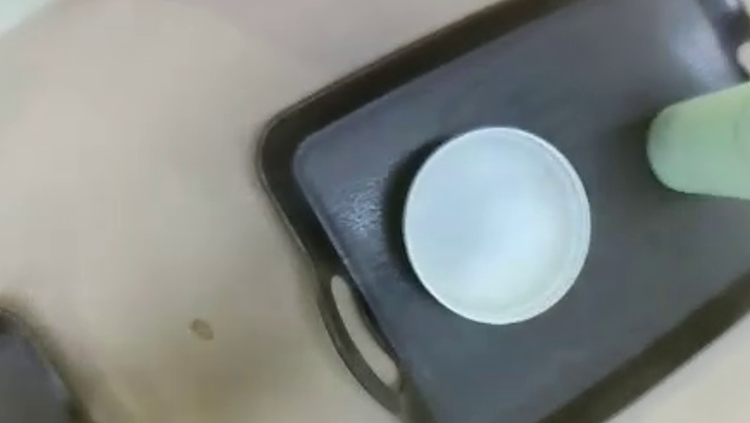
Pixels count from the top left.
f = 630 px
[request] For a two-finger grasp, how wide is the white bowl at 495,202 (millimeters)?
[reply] ~114 millimeters
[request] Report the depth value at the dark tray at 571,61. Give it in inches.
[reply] ~16.2 inches
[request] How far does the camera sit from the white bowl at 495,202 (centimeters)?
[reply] ~39.0 centimeters
